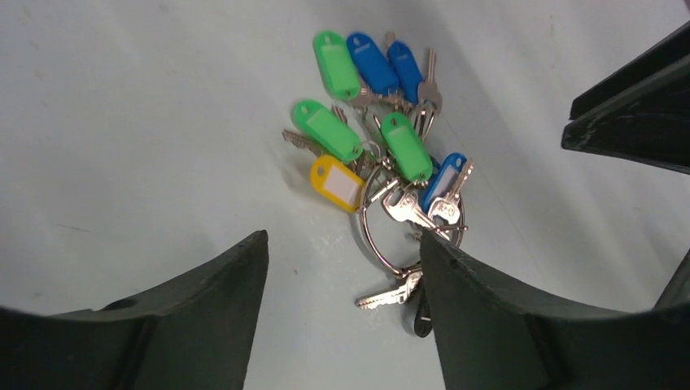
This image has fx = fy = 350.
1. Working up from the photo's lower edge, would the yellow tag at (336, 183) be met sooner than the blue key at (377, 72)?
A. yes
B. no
A.
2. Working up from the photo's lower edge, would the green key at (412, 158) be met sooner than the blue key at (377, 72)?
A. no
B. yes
B.
